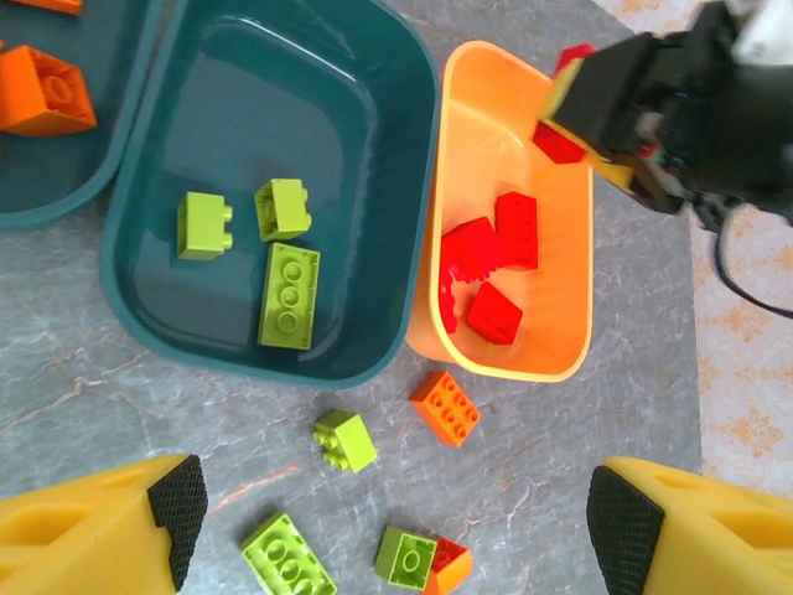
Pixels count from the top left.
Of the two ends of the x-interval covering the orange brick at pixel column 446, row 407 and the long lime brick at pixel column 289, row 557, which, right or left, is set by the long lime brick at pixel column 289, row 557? Left.
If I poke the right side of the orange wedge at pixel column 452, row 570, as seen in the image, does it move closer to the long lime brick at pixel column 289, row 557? Yes.
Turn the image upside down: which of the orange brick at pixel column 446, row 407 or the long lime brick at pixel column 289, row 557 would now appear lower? The orange brick.
